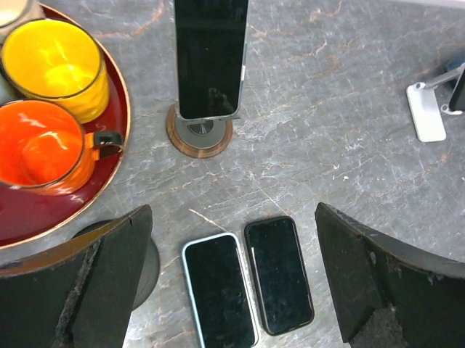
**Question:** To reach the black phone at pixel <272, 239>, does the orange cup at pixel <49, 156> need to go left or right, judging by the image?
**Answer:** right

**Question:** On the image's horizontal axis, does the black phone fall left or right of the red tray at pixel <30, 215>?
**Answer:** right

**Question:** Which vertical direction in the frame gets the black phone over to the orange cup?
**Answer:** up

**Question:** To place the red tray at pixel <30, 215> at the orange cup, would a person move it down or up in the picture?
**Answer:** up

